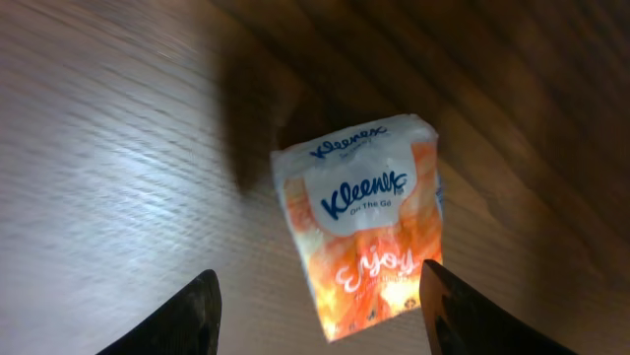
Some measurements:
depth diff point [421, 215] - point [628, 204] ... -63 mm
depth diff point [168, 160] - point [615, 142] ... -42 mm
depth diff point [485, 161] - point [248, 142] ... 26 mm
